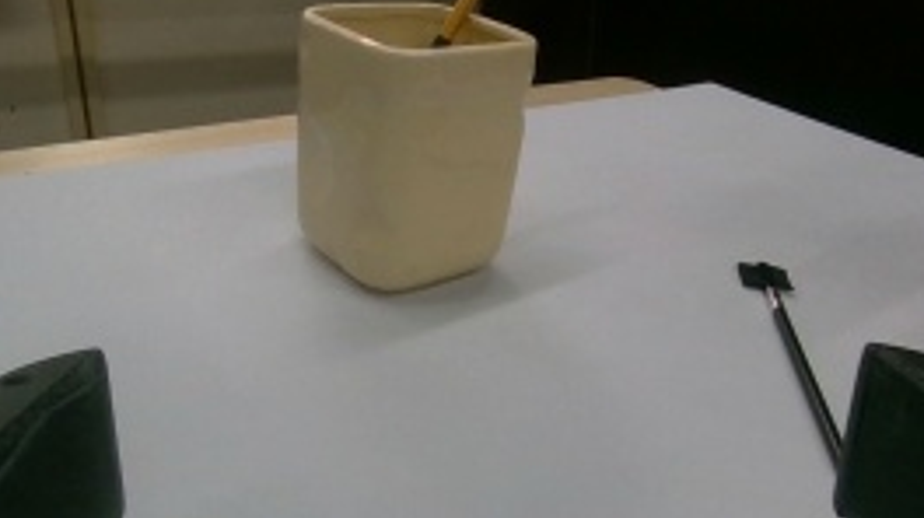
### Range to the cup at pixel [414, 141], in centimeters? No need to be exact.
30 cm.

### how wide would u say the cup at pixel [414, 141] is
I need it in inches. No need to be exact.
4 in.

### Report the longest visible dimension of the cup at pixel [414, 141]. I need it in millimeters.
136 mm.

